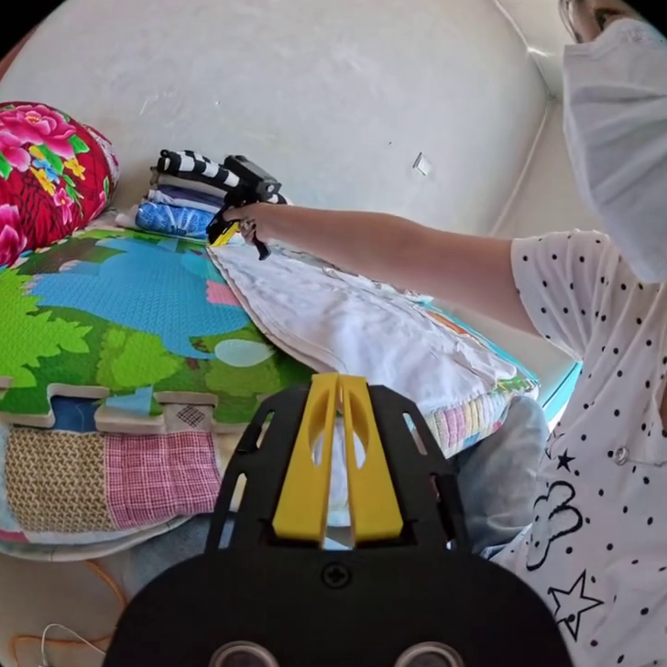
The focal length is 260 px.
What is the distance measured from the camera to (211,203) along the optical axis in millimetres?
697

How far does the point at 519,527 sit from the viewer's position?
0.353 metres

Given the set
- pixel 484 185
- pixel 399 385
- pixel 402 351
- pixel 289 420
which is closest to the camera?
pixel 289 420

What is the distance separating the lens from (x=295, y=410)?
0.095 meters

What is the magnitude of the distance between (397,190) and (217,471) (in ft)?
5.219

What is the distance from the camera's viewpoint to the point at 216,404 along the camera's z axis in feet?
0.643

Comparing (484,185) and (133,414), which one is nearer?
(133,414)

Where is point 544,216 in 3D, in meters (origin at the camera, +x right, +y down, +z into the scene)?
(1.701, -1.034, 1.587)

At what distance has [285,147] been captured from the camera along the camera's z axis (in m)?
1.000

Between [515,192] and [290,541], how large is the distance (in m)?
2.728

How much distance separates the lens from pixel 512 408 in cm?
59.2

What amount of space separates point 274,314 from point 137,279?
215 mm

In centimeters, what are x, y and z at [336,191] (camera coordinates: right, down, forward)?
(1.0, -72.4, 122.8)

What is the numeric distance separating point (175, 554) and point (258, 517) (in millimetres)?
162

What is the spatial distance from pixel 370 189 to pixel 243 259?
3.241 feet

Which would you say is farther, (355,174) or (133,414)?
(355,174)

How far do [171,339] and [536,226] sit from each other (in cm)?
248.6

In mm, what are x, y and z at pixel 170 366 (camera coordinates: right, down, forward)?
(-143, 25, 201)

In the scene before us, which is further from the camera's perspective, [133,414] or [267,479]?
[133,414]

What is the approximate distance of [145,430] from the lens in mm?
148

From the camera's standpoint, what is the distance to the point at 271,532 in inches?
2.17

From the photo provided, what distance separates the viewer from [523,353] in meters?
1.672

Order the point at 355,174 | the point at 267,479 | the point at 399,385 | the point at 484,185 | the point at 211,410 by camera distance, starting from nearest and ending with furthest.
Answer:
the point at 267,479
the point at 211,410
the point at 399,385
the point at 355,174
the point at 484,185
